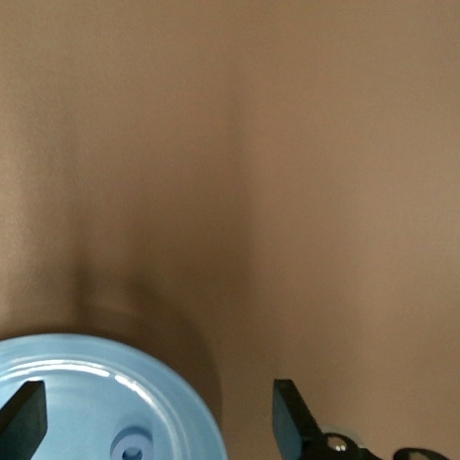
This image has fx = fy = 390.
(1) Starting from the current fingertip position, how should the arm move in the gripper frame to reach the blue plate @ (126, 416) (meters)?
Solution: 0.024 left; 0.045 down; 0.055 forward
